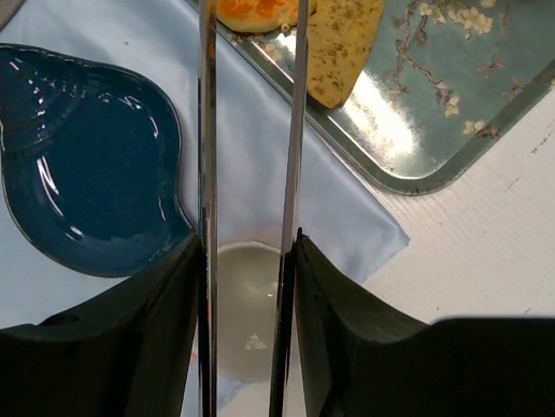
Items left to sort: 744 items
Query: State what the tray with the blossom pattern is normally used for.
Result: Carrying or serving food
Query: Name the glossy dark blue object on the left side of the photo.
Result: A dish
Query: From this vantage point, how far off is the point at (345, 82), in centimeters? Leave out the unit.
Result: 30.1
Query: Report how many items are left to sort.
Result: 744 items
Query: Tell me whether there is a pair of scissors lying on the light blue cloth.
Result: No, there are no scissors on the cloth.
